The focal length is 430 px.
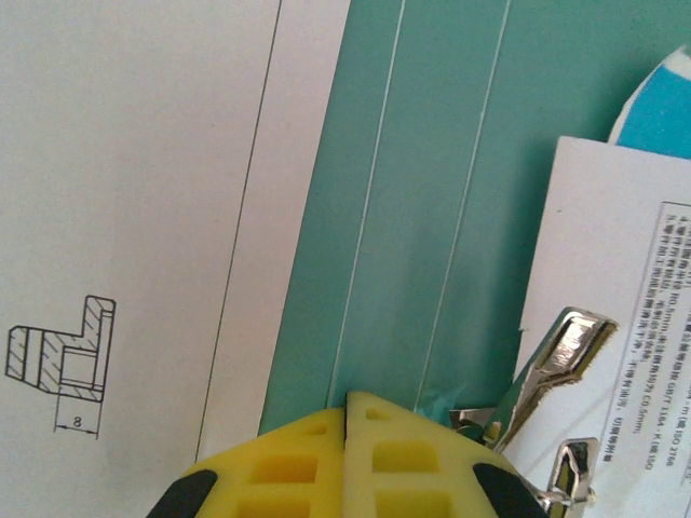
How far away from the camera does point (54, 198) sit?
0.252 ft

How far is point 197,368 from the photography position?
88 millimetres

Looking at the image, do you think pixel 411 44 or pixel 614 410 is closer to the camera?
pixel 411 44

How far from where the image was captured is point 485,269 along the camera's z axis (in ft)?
0.329

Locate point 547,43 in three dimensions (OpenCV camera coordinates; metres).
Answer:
(0.045, -0.047, 0.092)

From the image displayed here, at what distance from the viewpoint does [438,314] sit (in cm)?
10.0

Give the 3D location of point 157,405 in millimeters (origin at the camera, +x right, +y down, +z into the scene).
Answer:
(-39, 31, 89)

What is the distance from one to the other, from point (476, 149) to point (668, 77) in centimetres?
4.6

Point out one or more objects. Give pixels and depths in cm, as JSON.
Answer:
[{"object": "bright metal clip", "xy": [561, 351], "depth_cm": 8.6}]

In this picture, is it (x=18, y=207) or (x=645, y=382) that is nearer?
(x=18, y=207)

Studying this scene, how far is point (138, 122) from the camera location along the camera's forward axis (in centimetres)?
7.6

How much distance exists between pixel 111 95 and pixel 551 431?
12.0 cm

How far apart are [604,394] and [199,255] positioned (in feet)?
0.334

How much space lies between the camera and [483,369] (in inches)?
4.13

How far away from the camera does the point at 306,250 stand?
0.088 metres

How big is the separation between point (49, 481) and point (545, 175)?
0.420 feet

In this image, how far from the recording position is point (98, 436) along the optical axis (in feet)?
0.292
